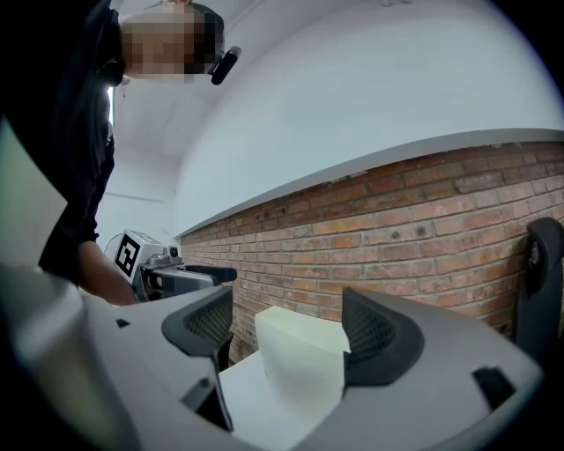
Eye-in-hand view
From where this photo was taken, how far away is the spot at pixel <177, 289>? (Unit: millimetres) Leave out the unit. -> 136
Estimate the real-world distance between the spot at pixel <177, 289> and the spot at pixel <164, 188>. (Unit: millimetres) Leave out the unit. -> 3363
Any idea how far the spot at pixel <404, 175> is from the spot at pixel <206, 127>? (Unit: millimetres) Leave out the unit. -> 2106
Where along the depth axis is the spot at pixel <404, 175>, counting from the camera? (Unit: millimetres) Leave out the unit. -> 345
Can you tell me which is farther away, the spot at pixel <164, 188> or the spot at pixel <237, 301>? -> spot at pixel <164, 188>
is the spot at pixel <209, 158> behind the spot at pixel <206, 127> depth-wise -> no
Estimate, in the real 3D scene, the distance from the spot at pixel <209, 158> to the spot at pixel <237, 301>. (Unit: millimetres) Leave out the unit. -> 1244
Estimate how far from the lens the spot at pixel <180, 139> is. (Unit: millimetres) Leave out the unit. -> 1957
